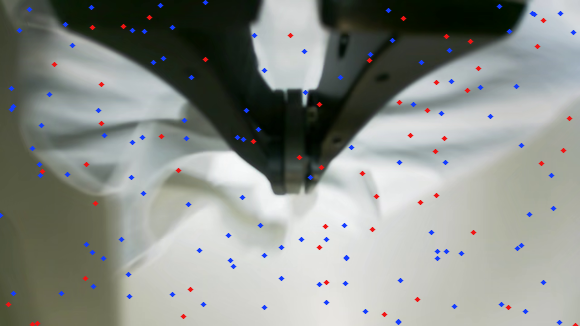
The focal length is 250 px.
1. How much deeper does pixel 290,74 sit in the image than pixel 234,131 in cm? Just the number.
11.4
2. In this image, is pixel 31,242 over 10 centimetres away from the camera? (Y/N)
Y
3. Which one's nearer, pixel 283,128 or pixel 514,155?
pixel 283,128
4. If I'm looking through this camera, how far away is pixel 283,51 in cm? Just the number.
18.7
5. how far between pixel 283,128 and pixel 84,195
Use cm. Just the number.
20.7
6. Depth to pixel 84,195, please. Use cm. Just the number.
20.6
